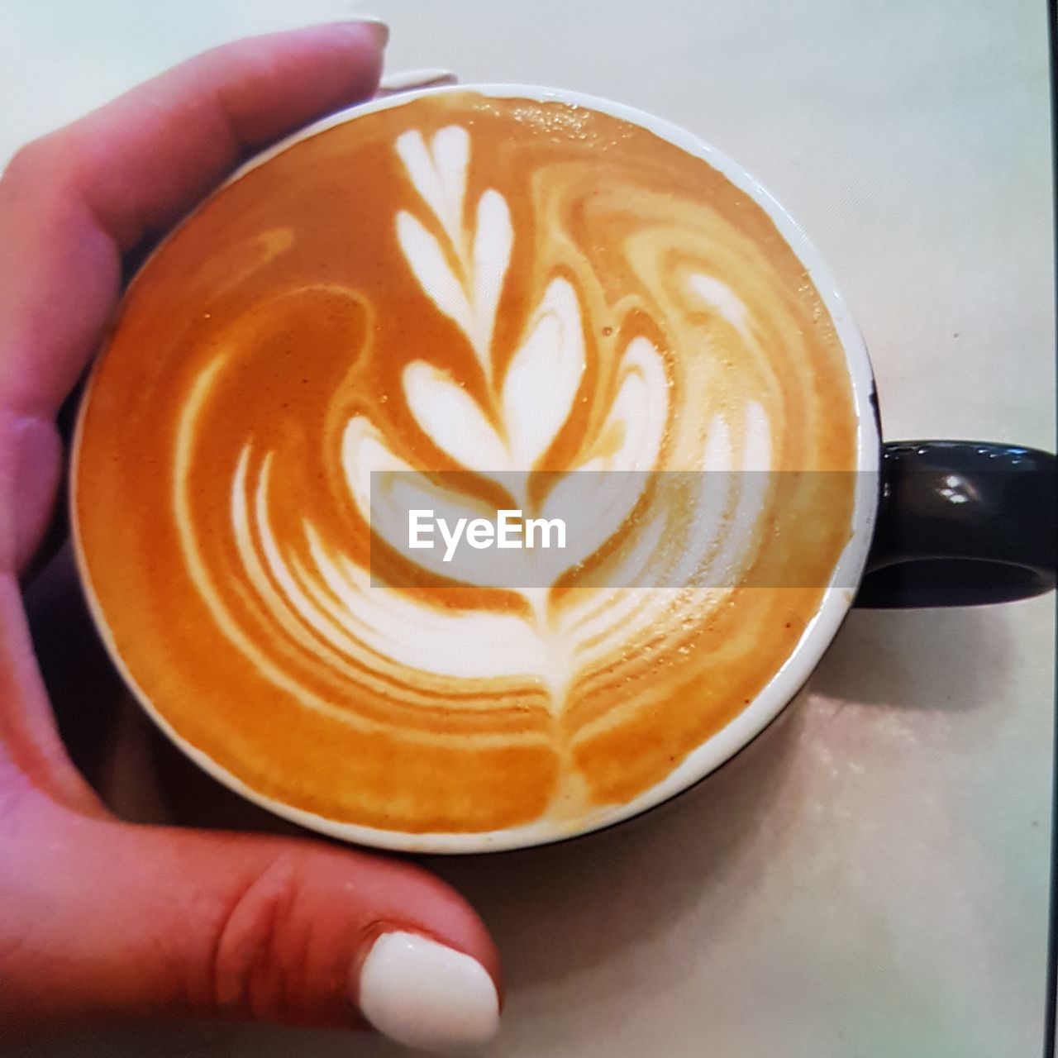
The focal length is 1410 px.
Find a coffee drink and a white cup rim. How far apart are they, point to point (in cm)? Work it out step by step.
Coffee drink: at (476, 382), depth: about 17.3 cm
White cup rim: at (793, 661), depth: about 15.5 cm
Difference across the image: about 4.8 cm
Depth difference = 17.3 - 15.5 = 1.8 cm
Straight-line distance = sqrt(difference across the image^2 + depth difference^2) = sqrt(4.8^2 + 1.8^2) = 5.1 cm
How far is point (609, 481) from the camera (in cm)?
16.7
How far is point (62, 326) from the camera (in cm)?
17.8
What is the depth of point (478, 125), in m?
0.183
